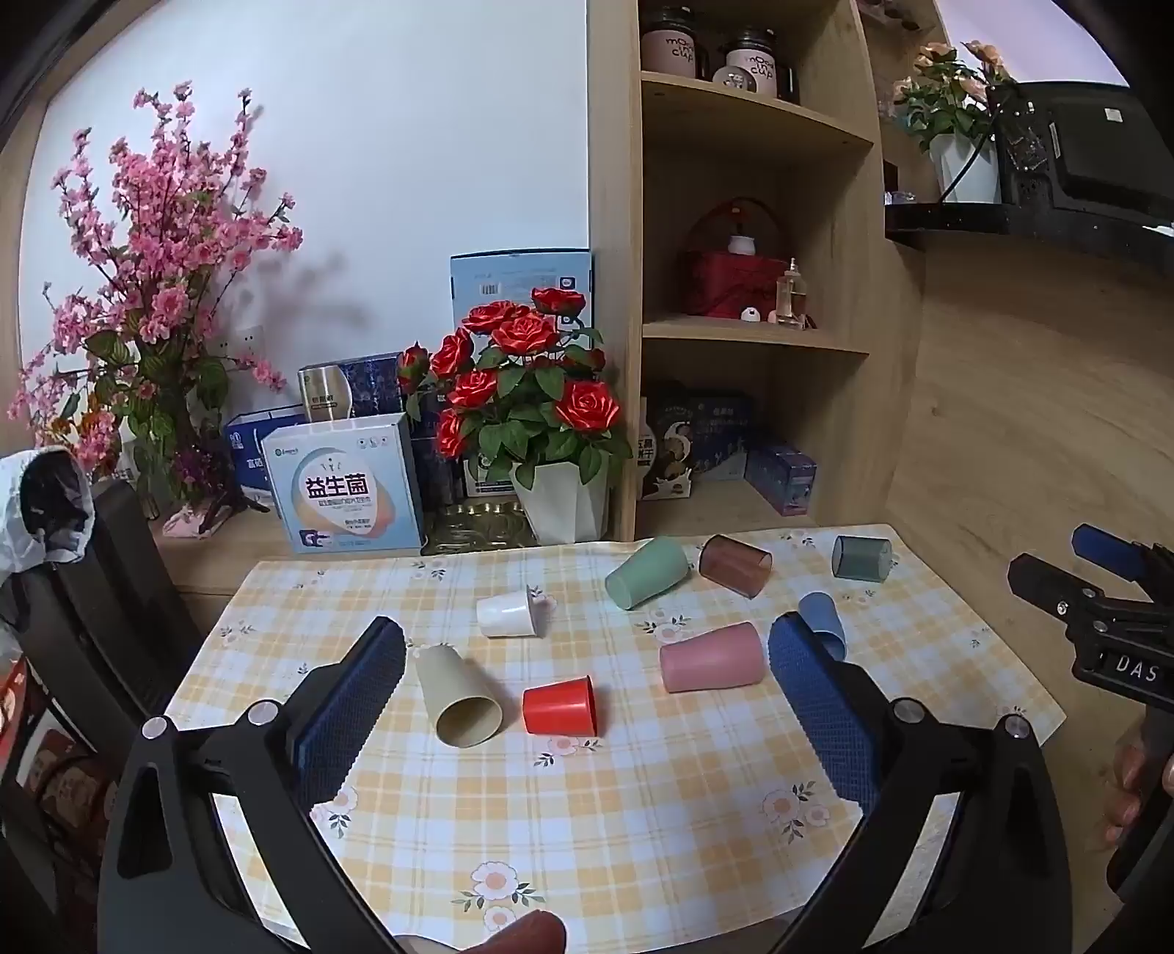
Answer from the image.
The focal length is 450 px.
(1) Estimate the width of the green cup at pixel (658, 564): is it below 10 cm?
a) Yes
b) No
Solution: a)
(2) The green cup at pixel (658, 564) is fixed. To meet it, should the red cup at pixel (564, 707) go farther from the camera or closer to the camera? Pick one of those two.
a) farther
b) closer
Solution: a)
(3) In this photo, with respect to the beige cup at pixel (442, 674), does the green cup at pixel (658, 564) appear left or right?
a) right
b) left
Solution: a)
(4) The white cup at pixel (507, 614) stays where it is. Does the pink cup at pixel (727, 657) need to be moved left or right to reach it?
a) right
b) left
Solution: b)
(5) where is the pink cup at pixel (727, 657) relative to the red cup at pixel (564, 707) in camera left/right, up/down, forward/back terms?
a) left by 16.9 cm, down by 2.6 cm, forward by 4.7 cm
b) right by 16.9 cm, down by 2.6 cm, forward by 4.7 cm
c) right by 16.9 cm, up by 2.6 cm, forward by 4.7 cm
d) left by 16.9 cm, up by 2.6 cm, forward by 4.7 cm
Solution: c)
